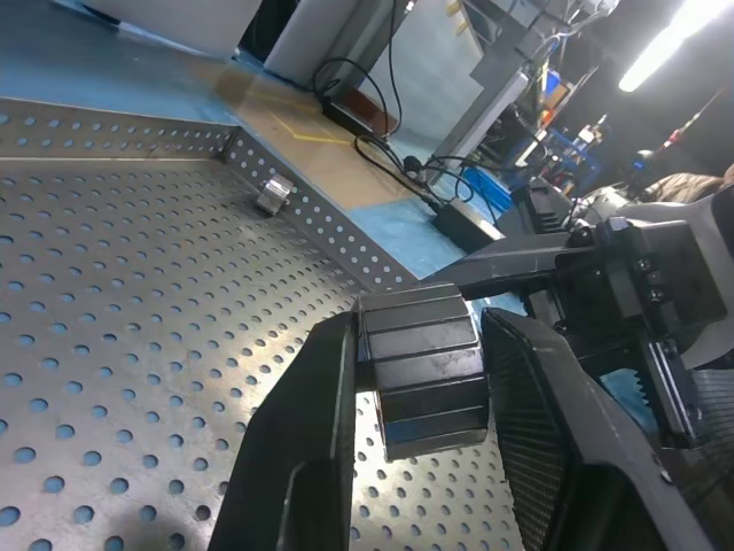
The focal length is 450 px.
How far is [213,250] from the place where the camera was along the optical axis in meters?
0.315

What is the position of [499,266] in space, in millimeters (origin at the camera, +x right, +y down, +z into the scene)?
(42, -4, 141)

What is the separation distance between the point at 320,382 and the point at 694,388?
0.133m

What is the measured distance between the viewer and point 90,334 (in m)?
0.202

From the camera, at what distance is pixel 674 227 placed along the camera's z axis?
0.148 meters

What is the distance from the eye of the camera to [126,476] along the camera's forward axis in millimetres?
166

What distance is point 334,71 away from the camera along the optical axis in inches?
38.62

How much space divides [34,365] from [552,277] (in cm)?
19.8

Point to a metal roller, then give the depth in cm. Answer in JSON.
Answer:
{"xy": [419, 367], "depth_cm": 9.1}

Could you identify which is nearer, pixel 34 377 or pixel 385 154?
pixel 34 377

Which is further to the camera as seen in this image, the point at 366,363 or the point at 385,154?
the point at 385,154

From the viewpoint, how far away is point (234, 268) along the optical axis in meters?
0.317

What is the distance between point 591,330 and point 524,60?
2.781 ft

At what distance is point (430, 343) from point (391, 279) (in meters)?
0.330

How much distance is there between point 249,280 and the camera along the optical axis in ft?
1.034

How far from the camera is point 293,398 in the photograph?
0.069m

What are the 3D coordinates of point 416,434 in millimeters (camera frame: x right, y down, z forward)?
(11, 32, 95)

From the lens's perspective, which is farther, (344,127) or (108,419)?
(344,127)
